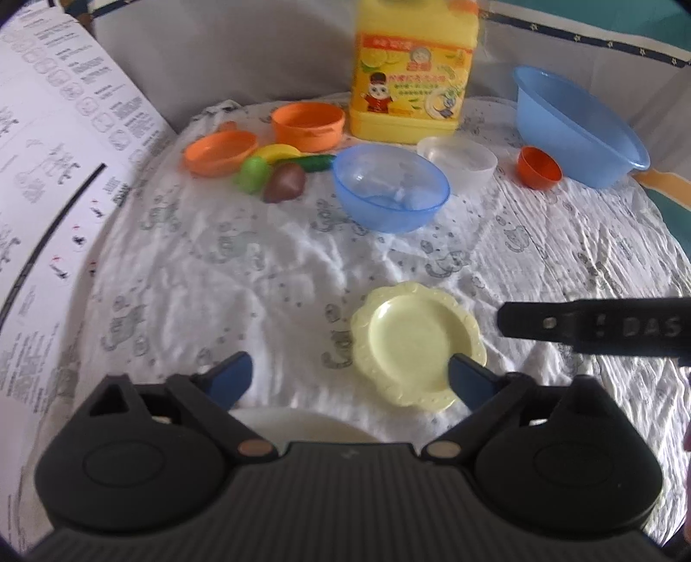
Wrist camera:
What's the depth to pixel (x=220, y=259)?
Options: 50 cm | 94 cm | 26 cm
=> 26 cm
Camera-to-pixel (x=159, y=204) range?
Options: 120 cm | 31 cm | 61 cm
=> 31 cm
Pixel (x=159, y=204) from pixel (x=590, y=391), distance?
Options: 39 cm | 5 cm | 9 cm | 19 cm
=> 39 cm
